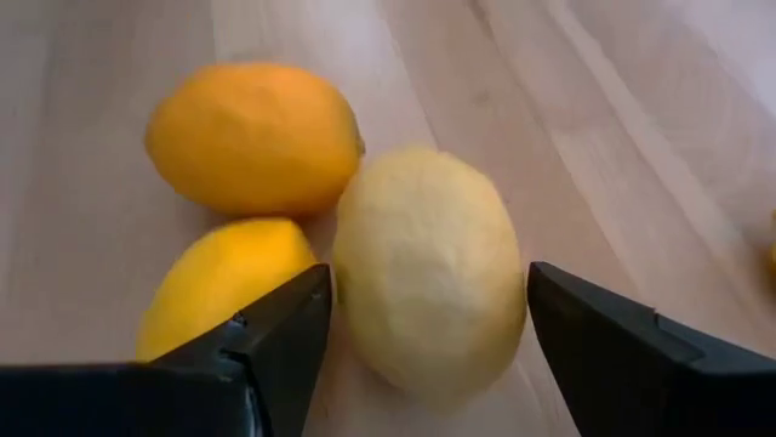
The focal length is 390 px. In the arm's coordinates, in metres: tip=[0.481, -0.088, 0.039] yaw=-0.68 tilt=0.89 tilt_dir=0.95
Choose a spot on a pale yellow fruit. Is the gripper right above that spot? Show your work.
Pale yellow fruit: at (429, 272)
Spot straight below the gripper: (425, 284)
Gap right in the image ≈ 0.001 m
Gap up in the image ≈ -0.003 m
Image right, in the arm's axes = (cos(yaw), sin(yaw)) = (cos(-0.68), sin(-0.68)) = (0.778, -0.629)
Image up, in the arm's axes = (-sin(yaw), cos(yaw)) = (0.629, 0.778)
Move = gap right * image right + gap up * image up = 0.001 * (0.778, -0.629) + (-0.003) * (0.629, 0.778) = (-0.001, -0.003) m
Goal = tip + move = (0.481, -0.088) + (-0.001, -0.003) = (0.480, -0.091) m
Distance to move = sqrt((-0.001)^2 + (-0.003)^2) = 0.003 m
Lined up (within 0.02 m)? 0.003 < 0.02, so yes
